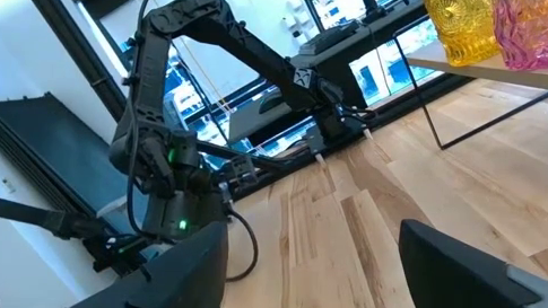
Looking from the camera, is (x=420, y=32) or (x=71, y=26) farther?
(x=420, y=32)

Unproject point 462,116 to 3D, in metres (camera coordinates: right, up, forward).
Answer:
(0.307, 0.060, 0.592)

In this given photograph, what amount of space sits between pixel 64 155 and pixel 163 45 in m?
3.066

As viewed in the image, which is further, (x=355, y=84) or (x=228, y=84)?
(x=228, y=84)

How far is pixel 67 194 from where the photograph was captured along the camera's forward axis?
294.6 cm

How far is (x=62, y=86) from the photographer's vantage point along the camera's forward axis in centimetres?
351.1

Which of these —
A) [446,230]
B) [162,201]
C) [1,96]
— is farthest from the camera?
[1,96]

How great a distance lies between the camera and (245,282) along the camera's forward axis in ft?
1.580

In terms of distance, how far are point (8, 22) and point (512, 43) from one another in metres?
4.178

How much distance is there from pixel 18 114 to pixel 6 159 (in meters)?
0.389

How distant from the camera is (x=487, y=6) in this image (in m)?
0.312

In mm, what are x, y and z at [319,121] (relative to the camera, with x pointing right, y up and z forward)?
(93, 66, 751)

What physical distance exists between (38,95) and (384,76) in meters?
3.465

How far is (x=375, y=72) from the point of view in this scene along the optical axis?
1.142 metres

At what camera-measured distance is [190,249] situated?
0.083 meters

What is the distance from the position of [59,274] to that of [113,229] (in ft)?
7.926

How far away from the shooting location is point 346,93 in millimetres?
1151

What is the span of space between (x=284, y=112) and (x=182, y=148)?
0.653m

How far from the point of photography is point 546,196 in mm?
338

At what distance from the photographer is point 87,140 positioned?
3.513 metres

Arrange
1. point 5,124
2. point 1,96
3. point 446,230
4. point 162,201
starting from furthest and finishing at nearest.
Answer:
point 1,96 > point 5,124 > point 162,201 > point 446,230

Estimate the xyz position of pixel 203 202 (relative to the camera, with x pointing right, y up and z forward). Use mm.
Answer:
(-104, -73, 546)
